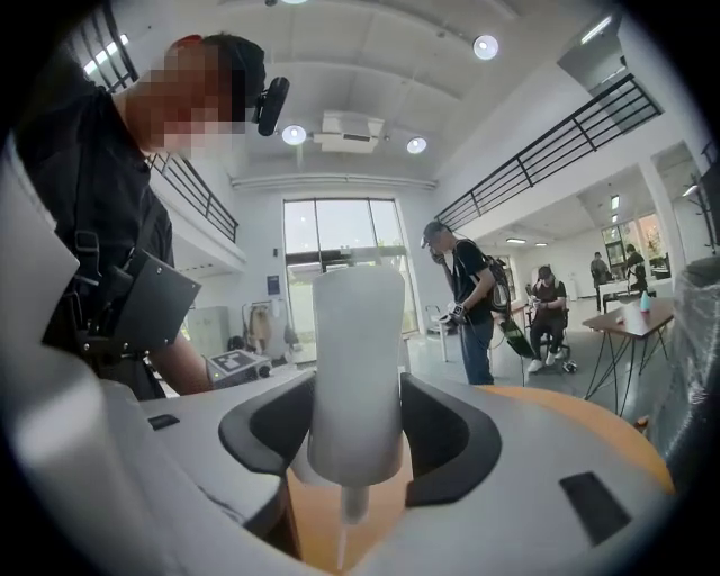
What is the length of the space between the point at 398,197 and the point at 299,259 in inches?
190.34

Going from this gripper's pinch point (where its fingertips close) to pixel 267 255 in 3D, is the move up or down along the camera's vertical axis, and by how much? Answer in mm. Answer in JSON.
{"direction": "up", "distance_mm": 1041}

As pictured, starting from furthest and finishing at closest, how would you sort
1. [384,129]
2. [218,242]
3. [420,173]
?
[420,173], [384,129], [218,242]

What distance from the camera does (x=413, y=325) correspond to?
643.3cm

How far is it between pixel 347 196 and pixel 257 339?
6.04 metres

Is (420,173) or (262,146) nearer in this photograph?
(262,146)

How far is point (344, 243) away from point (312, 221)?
4.910 ft

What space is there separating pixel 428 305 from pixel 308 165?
6898mm

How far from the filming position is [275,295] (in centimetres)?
505.1

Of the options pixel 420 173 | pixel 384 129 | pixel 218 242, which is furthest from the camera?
pixel 420 173

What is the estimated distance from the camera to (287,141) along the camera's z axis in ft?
12.38

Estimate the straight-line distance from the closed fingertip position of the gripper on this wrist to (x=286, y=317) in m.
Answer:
5.39

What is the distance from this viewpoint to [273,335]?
4.69 metres

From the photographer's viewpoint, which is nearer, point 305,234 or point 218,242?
point 218,242

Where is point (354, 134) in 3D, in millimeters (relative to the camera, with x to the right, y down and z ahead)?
(-129, -4384, 3937)

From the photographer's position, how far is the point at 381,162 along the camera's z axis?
20.233ft

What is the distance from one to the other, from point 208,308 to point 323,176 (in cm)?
578.5

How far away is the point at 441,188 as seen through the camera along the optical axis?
6272mm

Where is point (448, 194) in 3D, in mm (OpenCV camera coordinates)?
(3665, -3788, 6022)

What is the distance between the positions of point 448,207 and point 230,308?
28.854 ft

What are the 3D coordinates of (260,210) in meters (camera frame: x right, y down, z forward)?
(-3.512, -2.661, 5.233)

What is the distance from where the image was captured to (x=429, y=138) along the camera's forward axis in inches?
203.08

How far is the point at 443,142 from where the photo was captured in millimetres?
5165

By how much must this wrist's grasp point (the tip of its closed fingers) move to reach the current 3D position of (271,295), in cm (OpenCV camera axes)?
(-277.4, 24.9, 491.0)

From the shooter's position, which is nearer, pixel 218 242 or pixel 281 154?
pixel 218 242

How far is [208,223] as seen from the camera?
2.74 meters

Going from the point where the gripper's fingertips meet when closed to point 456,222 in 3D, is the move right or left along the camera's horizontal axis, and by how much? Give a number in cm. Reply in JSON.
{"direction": "right", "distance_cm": 382.6}
